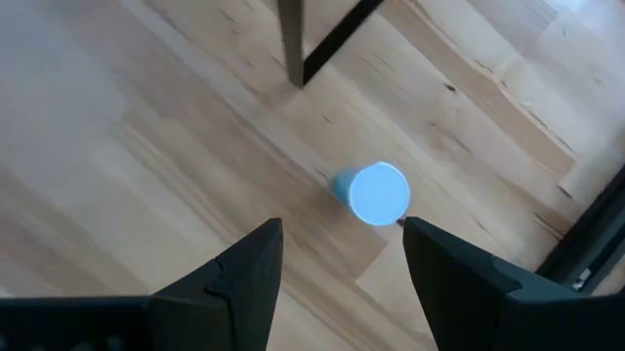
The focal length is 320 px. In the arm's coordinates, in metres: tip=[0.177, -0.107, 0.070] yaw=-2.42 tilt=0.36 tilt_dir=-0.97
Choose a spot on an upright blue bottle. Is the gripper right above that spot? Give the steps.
Upright blue bottle: pixel (372, 192)
Where the gripper would land: (330, 206)
Gap right in the image ≈ 0.012 m
Gap up in the image ≈ 0.012 m
Image right, in the arm's axes = (cos(yaw), sin(yaw)) = (cos(-2.42), sin(-2.42)) = (-0.751, -0.661)
Image up, in the arm's axes = (-sin(yaw), cos(yaw)) = (0.661, -0.751)
Move = gap right · image right + gap up · image up = 0.012 · (-0.751, -0.661) + 0.012 · (0.661, -0.751) = (-0.001, -0.017) m
New position = tip + move = (0.177, -0.107) + (-0.001, -0.017) = (0.176, -0.124) m
Distance to move = √((-0.001)² + (-0.017)²) = 0.017 m
Lined up (within 0.02 m)? 0.017 < 0.02, so yes
